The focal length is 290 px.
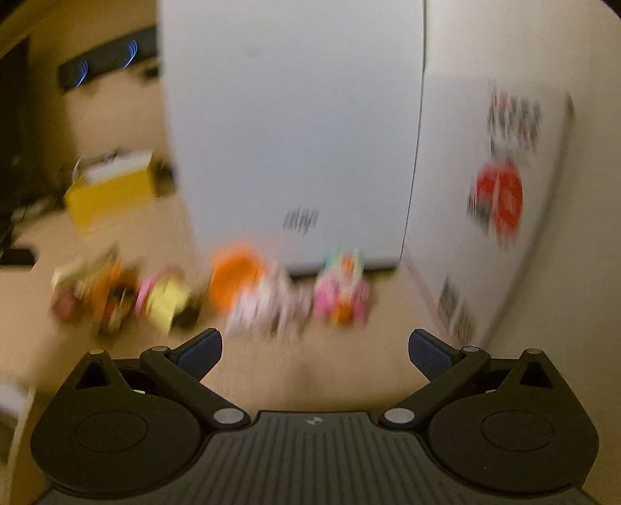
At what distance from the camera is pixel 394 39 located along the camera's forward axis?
0.170 metres

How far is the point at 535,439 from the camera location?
38 mm

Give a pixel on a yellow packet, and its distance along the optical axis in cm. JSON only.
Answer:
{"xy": [166, 304], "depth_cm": 21.3}

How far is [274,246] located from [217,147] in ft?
0.335

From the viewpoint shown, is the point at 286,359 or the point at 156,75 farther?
the point at 156,75

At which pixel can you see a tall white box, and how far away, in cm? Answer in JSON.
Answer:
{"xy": [291, 117], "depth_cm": 20.0}

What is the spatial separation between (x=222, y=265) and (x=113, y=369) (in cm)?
19.0

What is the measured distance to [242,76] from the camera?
175mm

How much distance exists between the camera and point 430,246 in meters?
0.192

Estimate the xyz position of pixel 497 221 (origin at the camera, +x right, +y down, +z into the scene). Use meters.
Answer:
(0.086, -0.019, 0.120)

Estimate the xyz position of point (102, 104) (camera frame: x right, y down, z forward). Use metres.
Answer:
(-0.508, -0.369, 0.465)

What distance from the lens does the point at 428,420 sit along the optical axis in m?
0.056

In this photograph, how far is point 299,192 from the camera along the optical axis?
0.779 ft

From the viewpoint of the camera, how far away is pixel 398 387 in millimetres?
184

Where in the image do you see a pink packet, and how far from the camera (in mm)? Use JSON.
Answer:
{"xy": [342, 295], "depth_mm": 230}

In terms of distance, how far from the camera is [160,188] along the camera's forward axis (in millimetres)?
515

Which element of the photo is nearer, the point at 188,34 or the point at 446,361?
the point at 446,361

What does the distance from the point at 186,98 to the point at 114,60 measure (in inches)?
20.36

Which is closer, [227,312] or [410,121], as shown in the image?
[410,121]

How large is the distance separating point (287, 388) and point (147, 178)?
476mm
